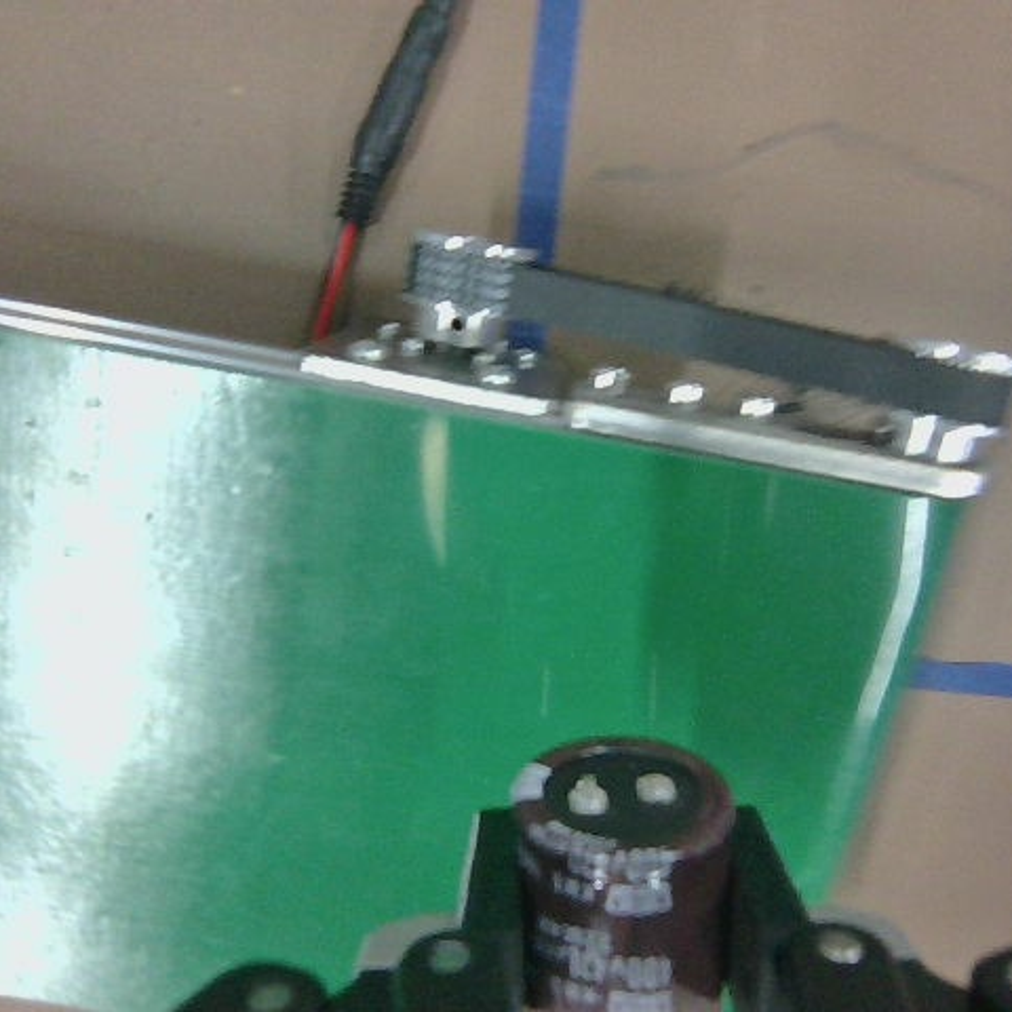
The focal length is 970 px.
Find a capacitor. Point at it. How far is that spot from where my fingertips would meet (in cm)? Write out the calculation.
Where the fingertips would meet: at (616, 865), depth ≈ 16.0 cm
Capacitor: at (625, 816), depth ≈ 12.8 cm
Ahead = object depth - fingertip depth = 12.8 - 16.0 = -3.2 cm
Right of the fingertips ≈ -0.1 cm
Down from the fingertips ≈ -1.8 cm
Total distance = √(ahead² + right² + down²) = √((-3.2)² + (-0.1)² + (-1.8)²) = 3.7 cm
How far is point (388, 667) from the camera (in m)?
0.196
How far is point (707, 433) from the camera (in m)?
0.183
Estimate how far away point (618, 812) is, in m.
0.128
